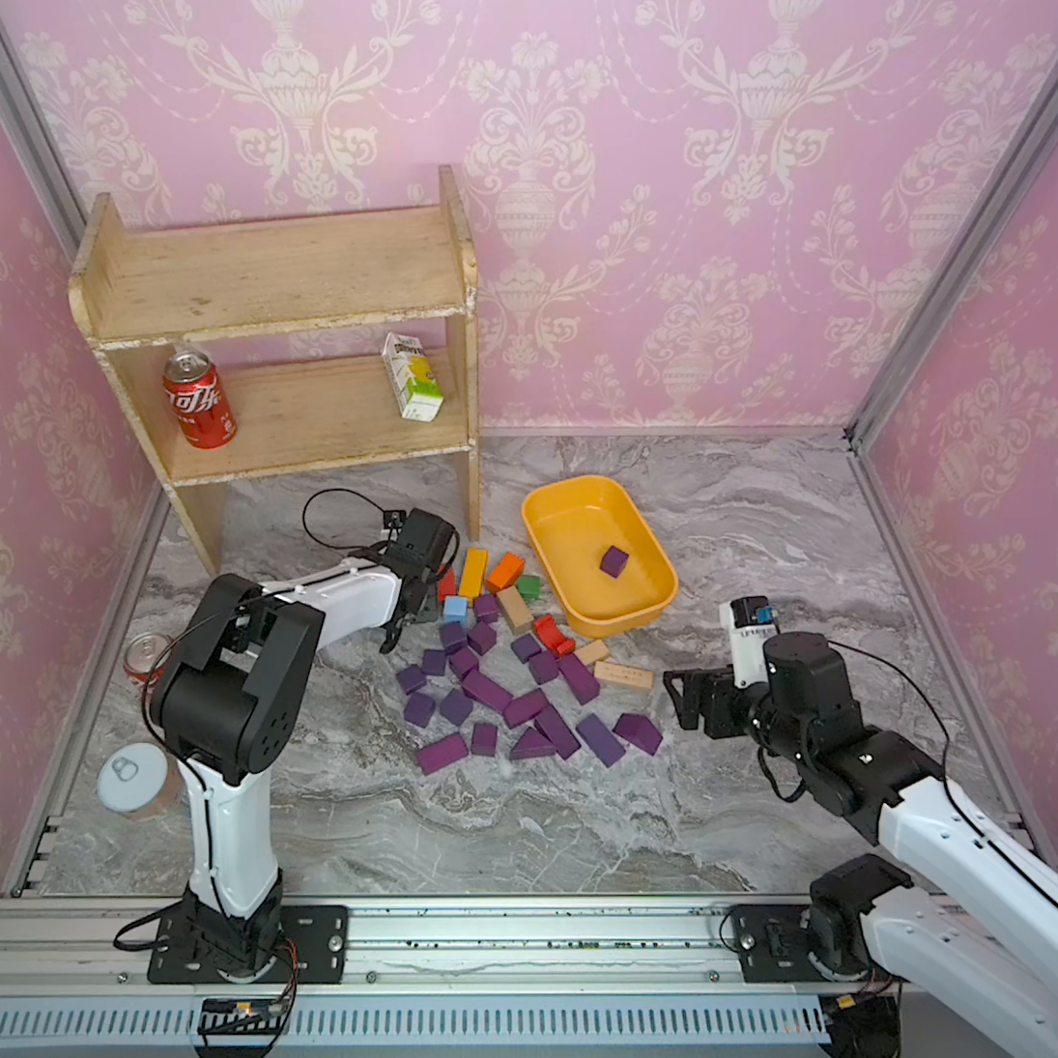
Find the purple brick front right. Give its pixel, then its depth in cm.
(606, 746), 88.7 cm
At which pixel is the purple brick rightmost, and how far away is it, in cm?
(639, 730), 88.0 cm
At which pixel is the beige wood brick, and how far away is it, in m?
(515, 609), 0.989 m
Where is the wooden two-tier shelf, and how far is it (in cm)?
(242, 350), 114.5 cm
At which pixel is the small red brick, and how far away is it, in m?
(546, 628), 0.989 m
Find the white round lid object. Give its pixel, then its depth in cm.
(129, 777), 81.3 cm
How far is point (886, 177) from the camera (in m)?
0.92
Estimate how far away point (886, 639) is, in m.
0.99
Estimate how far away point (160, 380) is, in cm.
84.4
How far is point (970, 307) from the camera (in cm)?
101.7
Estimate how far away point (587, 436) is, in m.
1.23
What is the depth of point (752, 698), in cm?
72.8
